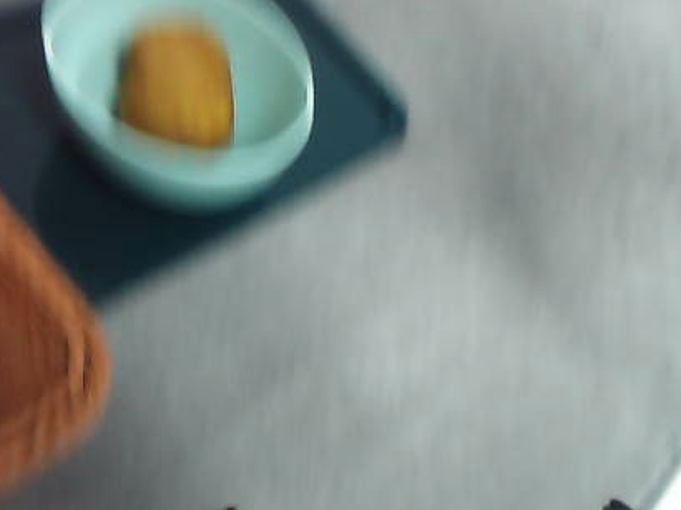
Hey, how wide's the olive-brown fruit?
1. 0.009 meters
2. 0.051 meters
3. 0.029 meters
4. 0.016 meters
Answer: 2
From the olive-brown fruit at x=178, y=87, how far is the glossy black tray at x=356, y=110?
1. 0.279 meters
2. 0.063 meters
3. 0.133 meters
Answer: 3
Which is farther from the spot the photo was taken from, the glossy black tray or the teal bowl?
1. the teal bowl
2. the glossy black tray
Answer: 2
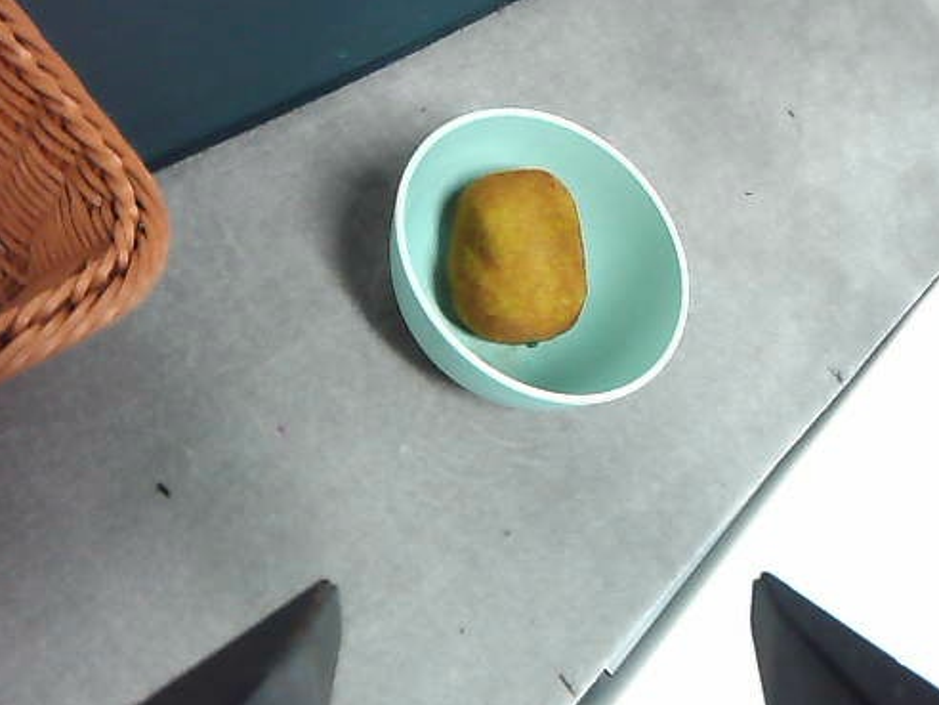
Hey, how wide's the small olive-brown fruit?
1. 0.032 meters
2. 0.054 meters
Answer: 2
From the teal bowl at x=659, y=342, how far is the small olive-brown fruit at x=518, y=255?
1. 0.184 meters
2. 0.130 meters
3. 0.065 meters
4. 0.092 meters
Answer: 3
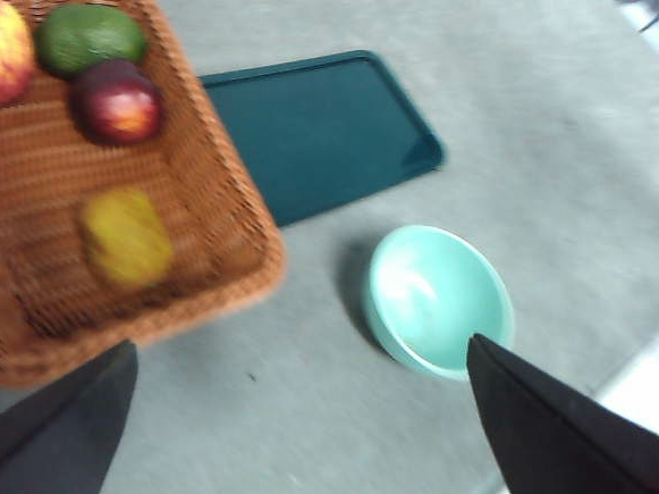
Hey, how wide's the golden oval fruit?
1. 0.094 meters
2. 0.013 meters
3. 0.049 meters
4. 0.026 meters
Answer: 3
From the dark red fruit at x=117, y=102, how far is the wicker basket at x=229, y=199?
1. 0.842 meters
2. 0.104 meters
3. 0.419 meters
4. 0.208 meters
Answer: 2
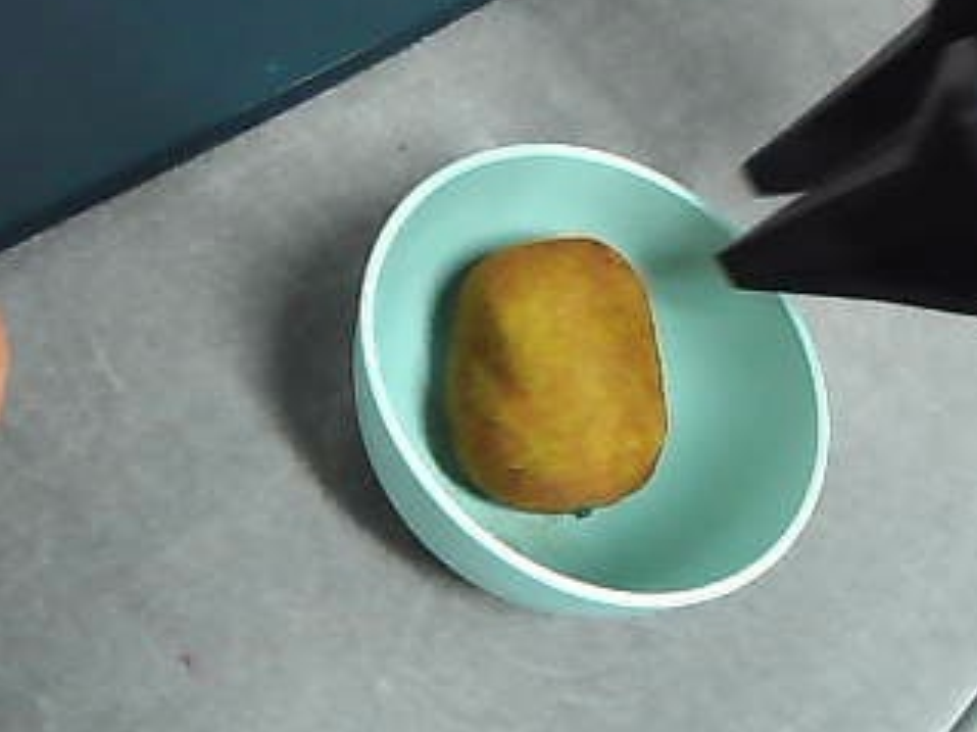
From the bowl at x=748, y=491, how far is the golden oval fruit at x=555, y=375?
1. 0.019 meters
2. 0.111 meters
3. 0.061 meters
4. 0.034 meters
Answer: 3
